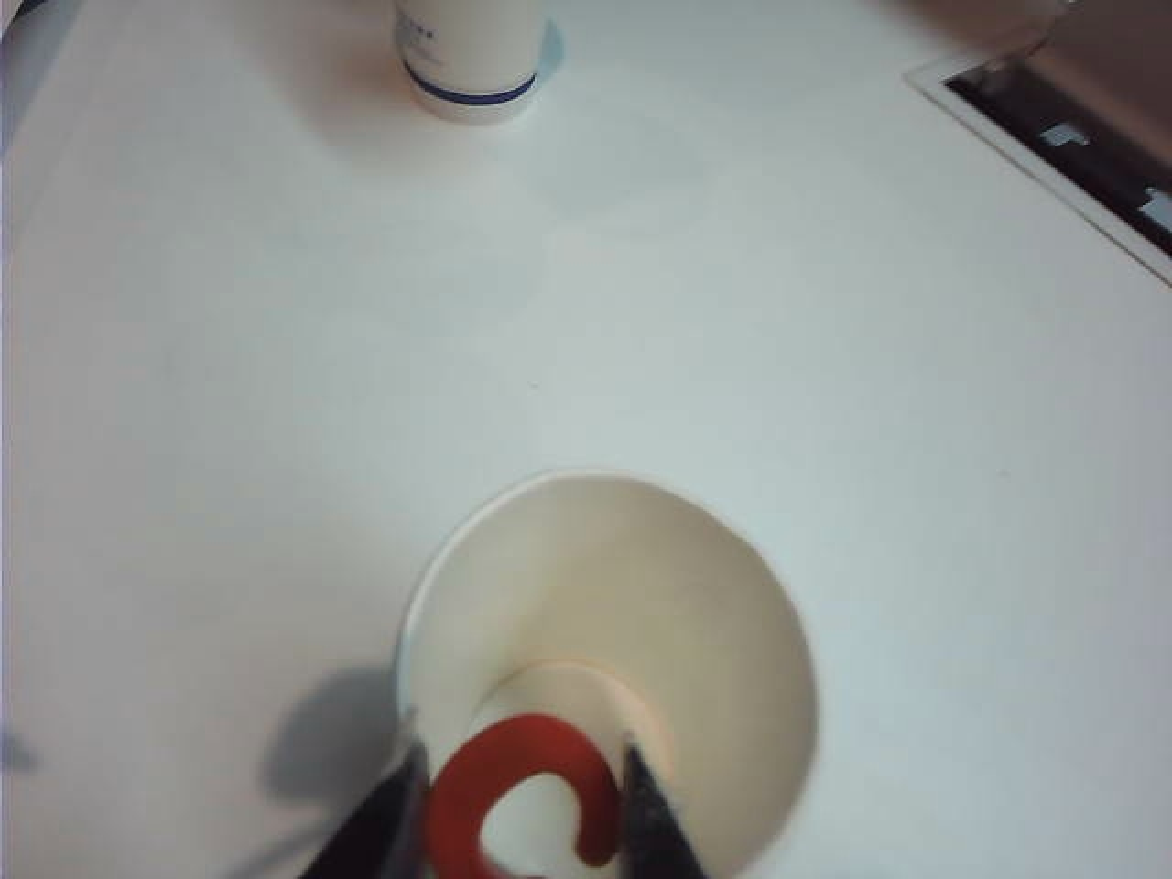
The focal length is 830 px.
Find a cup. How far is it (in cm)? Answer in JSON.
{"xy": [596, 603], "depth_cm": 19.2}
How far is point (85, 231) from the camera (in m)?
0.28
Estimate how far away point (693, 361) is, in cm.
29.0
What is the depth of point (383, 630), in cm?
22.3
